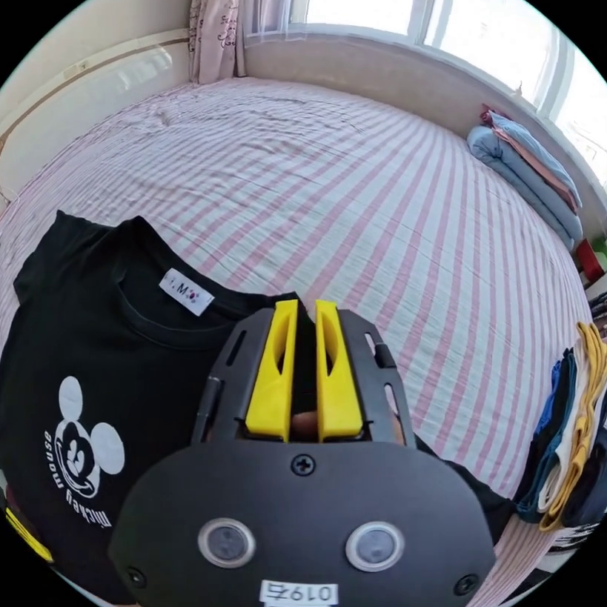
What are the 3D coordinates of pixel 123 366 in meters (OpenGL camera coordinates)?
(-0.158, -0.055, -0.136)

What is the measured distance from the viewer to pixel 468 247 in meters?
0.246

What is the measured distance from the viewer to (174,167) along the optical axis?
0.292m

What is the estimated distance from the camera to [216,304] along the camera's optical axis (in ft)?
0.567

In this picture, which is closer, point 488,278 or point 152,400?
point 152,400

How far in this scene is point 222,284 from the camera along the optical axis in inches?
7.45

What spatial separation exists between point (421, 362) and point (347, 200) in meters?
0.219

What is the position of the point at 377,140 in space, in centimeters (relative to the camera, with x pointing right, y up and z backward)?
(17.4, 38.5, -38.4)

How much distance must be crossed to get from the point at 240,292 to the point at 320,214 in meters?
0.138

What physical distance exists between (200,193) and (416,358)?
1.103ft

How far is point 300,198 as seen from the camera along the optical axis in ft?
0.829

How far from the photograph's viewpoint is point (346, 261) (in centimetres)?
21.2

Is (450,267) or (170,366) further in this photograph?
(450,267)

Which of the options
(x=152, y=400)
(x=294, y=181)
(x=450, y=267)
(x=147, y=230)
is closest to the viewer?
(x=152, y=400)

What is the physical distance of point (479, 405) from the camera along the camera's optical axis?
150 millimetres

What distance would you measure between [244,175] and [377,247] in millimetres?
224

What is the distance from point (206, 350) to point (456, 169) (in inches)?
25.58

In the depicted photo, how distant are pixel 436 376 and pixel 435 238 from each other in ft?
0.613

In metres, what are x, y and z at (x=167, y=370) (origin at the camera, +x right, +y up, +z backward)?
(-0.110, -0.053, -0.141)

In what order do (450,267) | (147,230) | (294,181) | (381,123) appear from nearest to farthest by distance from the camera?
(147,230)
(450,267)
(294,181)
(381,123)

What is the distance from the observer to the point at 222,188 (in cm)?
25.8

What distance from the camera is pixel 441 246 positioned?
0.239 meters

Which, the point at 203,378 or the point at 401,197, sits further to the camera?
the point at 401,197
